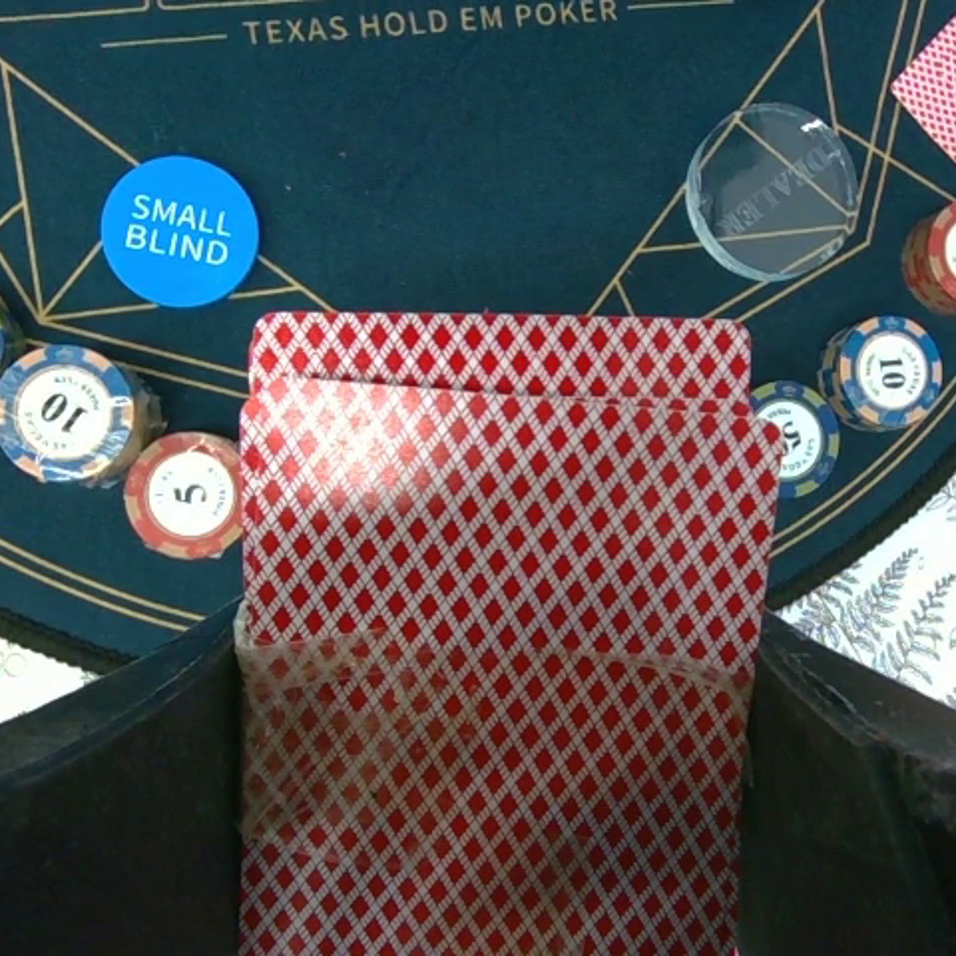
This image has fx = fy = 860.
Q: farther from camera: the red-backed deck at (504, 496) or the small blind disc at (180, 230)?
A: the small blind disc
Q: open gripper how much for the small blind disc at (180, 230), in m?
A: roughly 0.051 meters
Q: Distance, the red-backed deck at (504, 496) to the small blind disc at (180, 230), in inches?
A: roughly 8.8 inches
